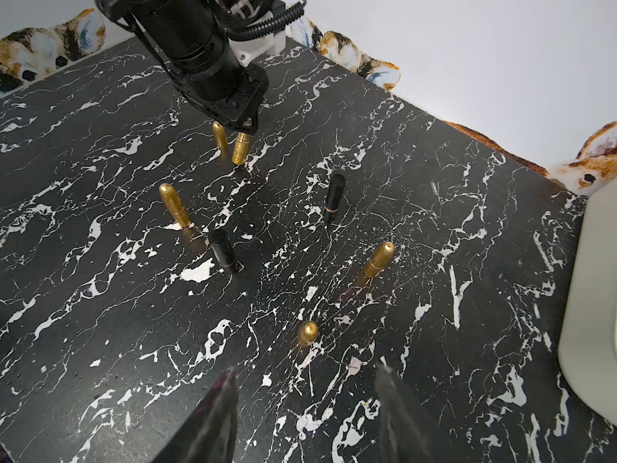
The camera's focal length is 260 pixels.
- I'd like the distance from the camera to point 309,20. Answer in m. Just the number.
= 0.577
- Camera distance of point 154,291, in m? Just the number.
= 0.314
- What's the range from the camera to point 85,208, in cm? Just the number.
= 35.7
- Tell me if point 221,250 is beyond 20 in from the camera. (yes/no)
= no
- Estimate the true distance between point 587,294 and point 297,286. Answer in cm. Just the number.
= 36.0
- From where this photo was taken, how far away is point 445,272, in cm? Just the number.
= 35.9
